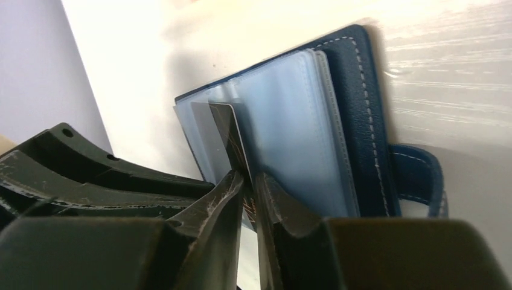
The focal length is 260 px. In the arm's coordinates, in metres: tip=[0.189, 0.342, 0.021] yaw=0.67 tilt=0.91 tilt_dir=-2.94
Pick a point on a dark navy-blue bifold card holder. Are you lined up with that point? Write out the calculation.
Dark navy-blue bifold card holder: pixel (397, 173)
Spot straight below the gripper: (250, 175)
Gap right in the picture ≈ 0.070 m
Gap up in the picture ≈ 0.035 m
Picture right, in the arm's axes = (cos(yaw), sin(yaw)) = (cos(0.67), sin(0.67)) = (0.784, 0.621)
Picture up, in the arm's axes = (-sin(yaw), cos(yaw)) = (-0.621, 0.784)
Move = gap right × picture right + gap up × picture up = 0.070 × (0.784, 0.621) + 0.035 × (-0.621, 0.784) = (0.033, 0.071) m
Goal = tip + move = (0.189, 0.342) + (0.033, 0.071) = (0.222, 0.413) m
Length of the move = √(0.033² + 0.071²) = 0.078 m
Lined up (within 0.02 m)? 0.078 ≥ 0.02, so no
